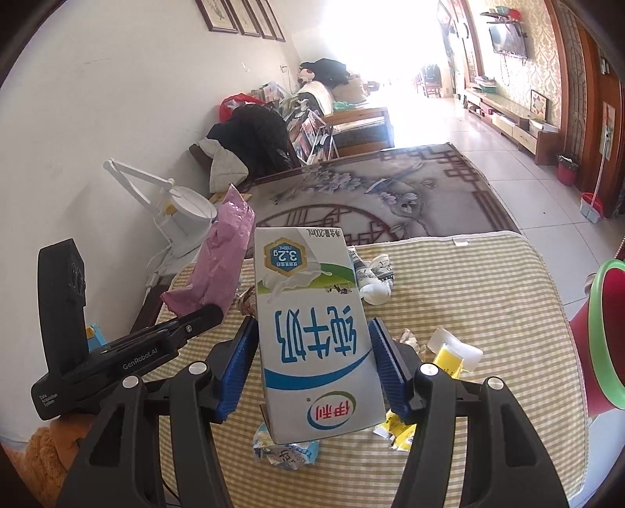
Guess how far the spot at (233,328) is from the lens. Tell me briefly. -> Relative to the camera, the spot at (233,328) sits at a depth of 0.383 m.
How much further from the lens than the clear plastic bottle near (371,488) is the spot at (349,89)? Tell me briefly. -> The camera can't see the clear plastic bottle from here.
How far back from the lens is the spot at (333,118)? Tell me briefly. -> The spot at (333,118) has a depth from the camera of 1.755 m.
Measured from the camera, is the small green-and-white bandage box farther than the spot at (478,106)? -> I can't see the small green-and-white bandage box here.
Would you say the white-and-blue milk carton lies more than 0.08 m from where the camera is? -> Yes.
